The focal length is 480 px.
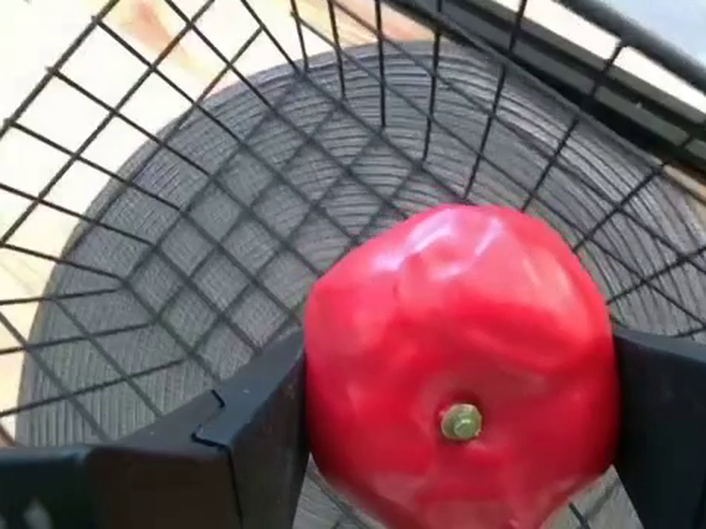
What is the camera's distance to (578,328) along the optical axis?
79 millimetres

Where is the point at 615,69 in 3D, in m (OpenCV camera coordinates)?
(0.129, -0.096, 0.221)

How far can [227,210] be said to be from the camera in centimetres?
27.1

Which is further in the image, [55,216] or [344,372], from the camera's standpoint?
[55,216]

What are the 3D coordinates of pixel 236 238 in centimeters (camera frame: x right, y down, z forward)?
(-6.3, -1.4, 26.7)

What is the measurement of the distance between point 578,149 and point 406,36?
113mm

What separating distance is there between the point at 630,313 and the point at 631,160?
0.077 meters

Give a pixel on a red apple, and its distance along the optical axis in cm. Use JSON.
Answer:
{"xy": [458, 365], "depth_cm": 7.8}

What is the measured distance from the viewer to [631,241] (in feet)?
0.716

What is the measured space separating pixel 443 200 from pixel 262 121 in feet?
0.366

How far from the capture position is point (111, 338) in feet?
0.908

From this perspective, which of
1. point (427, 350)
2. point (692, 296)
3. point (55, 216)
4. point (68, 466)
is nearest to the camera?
point (68, 466)

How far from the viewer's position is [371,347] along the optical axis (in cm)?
8.0

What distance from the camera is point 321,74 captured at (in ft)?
0.890

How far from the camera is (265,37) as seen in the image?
0.934 ft

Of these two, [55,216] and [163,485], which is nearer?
[163,485]

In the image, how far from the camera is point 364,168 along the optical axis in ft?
0.841

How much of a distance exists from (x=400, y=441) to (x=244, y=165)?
22.2cm
